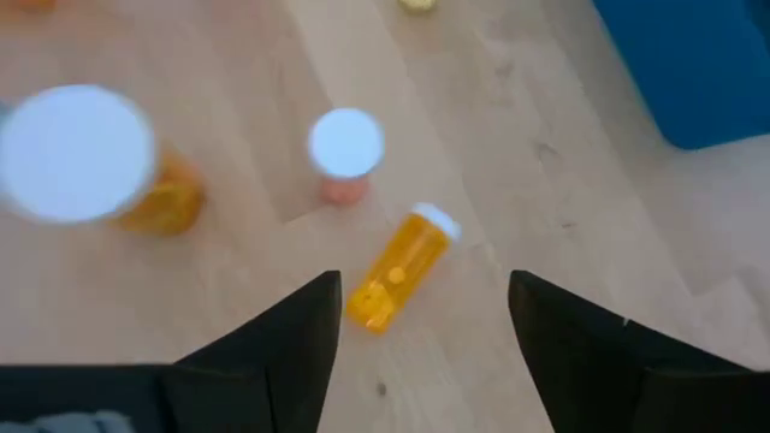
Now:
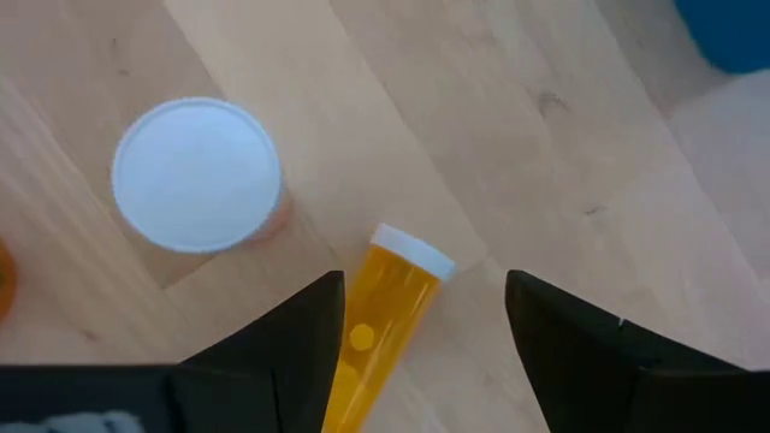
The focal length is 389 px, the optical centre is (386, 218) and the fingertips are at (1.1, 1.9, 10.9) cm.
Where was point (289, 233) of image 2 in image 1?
[363, 204]
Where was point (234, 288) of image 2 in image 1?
[324, 231]
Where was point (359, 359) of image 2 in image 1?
[392, 287]
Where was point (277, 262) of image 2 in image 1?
[353, 220]
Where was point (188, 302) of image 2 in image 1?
[296, 235]
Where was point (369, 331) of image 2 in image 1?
[404, 269]
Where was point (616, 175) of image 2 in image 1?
[588, 204]
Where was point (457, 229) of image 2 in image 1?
[469, 220]
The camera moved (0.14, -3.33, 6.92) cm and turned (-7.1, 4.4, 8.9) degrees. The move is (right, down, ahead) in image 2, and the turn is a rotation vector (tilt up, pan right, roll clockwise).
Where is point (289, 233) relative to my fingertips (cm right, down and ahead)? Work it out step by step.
Match in image 1: (363, 204)
Lens distortion: small
Corrected for the turn = (363, 204) rotated by (7.1, -4.4, -8.9) degrees = (327, 161)
Disparity in y = 161 - 233 = -72 px
Pixels from centre = 161 - 218 = -57 px
Depth = (focal length · move down - pixels from centre · move ahead) / disparity = (389 · (-3.33) - (-57) · 6.92) / (-72) = (-1295.37 - (-394.44)) / (-72) = -900.93 / (-72) = 12.5 cm
Right of the camera = (x - centre x) · depth / focal length = (289 - 386) · 12.5 / 389 = -3.1 cm
Down from the camera = (y - centre y) · depth / focal length = (233 - 218) · 12.5 / 389 = 0.5 cm
Offset = (right, down, depth) - fingertips = (-3.1, 0.5, 12.5) - (1.1, 1.9, 10.9) = (-4.2, -1.4, 1.6) cm
Between the fingers? no
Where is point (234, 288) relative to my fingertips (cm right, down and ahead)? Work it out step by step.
Match in image 1: (324, 231)
Lens distortion: small
Corrected for the turn = (324, 231) rotated by (7.1, -4.4, -8.9) degrees = (292, 195)
Disparity in y = 195 - 288 = -93 px
Pixels from centre = 195 - 218 = -23 px
Depth = (focal length · move down - pixels from centre · move ahead) / disparity = (389 · (-3.33) - (-23) · 6.92) / (-93) = (-1295.37 - (-159.16)) / (-93) = -1136.21 / (-93) = 12.2 cm
Right of the camera = (x - centre x) · depth / focal length = (234 - 386) · 12.2 / 389 = -4.8 cm
Down from the camera = (y - centre y) · depth / focal length = (288 - 218) · 12.2 / 389 = 2.2 cm
Offset = (right, down, depth) - fingertips = (-4.8, 2.2, 12.2) - (1.1, 1.9, 10.9) = (-5.9, 0.3, 1.3) cm
Between the fingers? no
